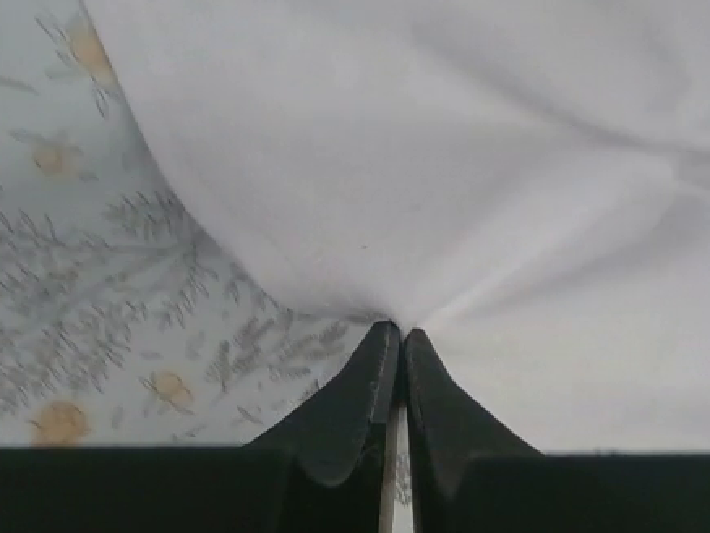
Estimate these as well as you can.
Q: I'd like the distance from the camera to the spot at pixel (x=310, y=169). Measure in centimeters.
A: That's 24.2cm.
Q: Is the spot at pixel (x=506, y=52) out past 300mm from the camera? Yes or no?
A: no
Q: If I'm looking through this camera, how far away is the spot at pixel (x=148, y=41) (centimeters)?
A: Roughly 22.6cm.
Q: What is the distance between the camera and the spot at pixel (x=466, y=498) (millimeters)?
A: That's 35mm.
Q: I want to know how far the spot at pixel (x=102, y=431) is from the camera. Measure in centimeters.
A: It's about 26.6cm away.
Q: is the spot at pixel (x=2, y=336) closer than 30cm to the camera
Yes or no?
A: yes
